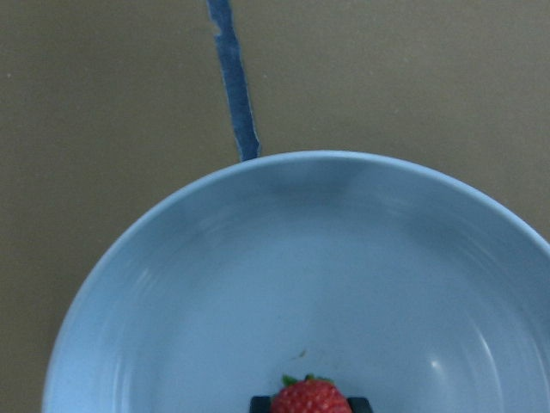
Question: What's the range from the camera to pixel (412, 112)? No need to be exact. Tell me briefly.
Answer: Approximately 157 mm.

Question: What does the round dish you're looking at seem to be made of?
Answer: It looks like plastic.

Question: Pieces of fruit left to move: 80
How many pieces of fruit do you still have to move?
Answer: 80 pieces.

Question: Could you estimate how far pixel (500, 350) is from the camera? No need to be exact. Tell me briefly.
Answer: Approximately 146 mm.

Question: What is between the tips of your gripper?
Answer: A strawberry.

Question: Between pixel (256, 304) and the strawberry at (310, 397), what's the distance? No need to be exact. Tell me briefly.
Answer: Approximately 39 mm.

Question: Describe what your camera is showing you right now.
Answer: A large, round, light blue dish sits on a brownish surface with a strip of blue tape running up from its rim. At the bottom edge of the view, a red strawberry with green leaves is between two dark gripper tips. A small fleck lies in the dish near the fruit.

